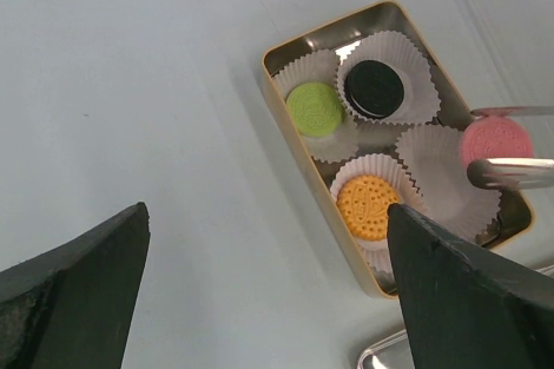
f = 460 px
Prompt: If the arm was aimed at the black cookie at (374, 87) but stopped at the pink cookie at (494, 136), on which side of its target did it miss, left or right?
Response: right

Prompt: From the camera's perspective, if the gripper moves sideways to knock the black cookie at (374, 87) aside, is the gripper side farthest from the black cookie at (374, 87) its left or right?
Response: left

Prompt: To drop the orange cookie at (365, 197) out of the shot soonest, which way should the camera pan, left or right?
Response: left

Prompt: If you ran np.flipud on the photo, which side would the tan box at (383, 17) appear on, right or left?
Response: right

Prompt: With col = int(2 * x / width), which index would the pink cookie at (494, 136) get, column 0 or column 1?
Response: column 1

